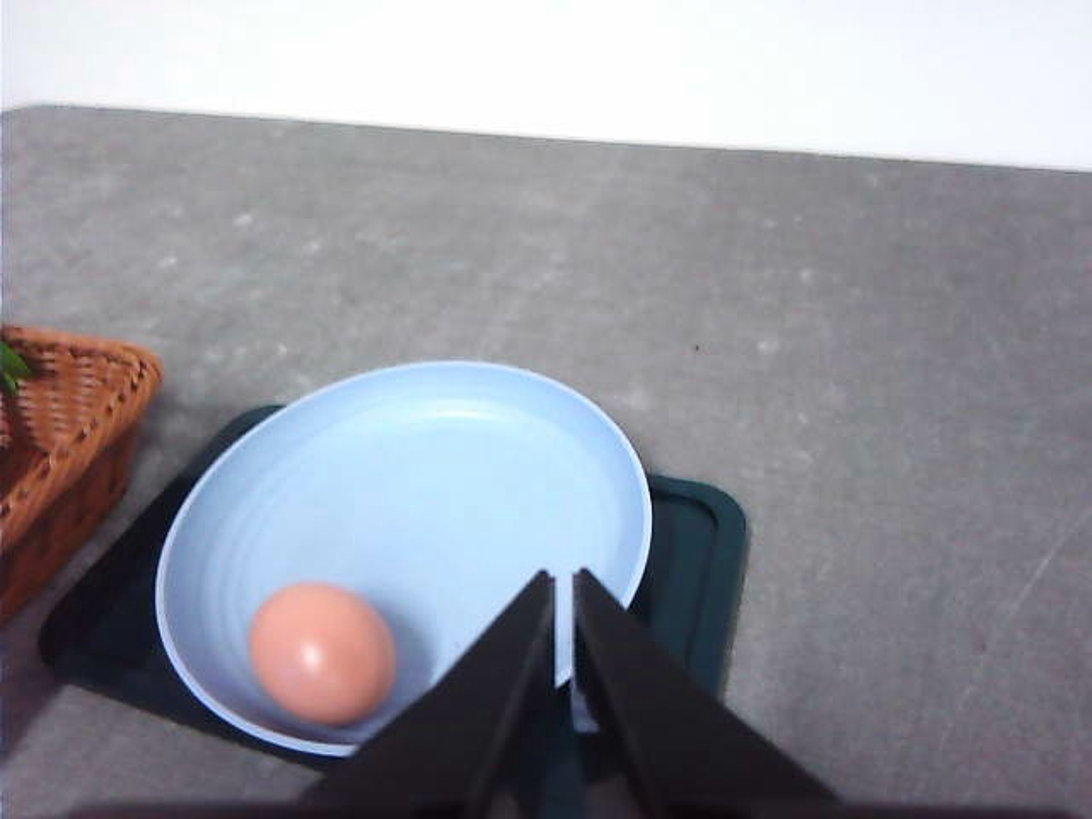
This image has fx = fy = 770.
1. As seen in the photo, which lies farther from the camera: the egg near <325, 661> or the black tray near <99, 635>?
I'd go with the black tray.
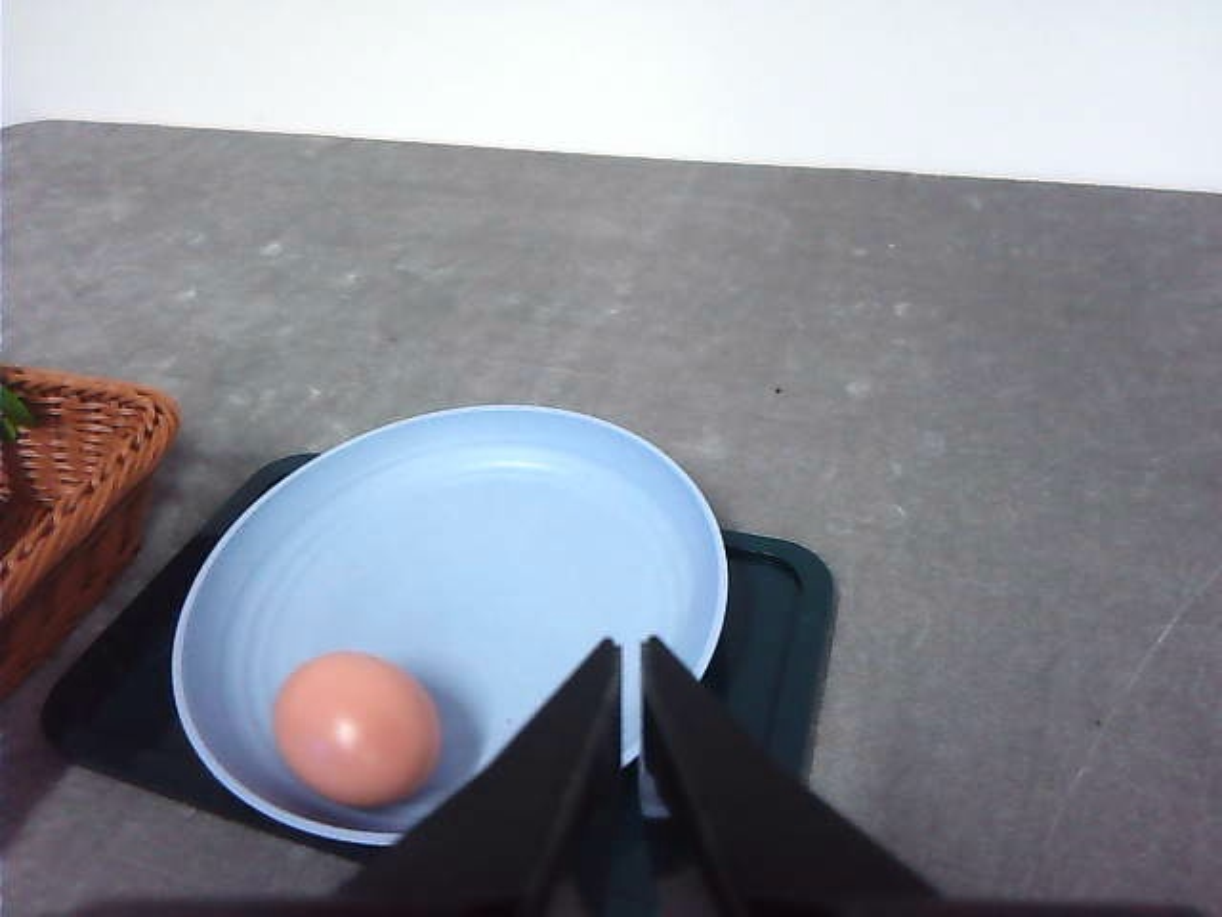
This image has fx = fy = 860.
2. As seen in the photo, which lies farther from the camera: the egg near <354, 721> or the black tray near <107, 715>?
I'd go with the black tray.
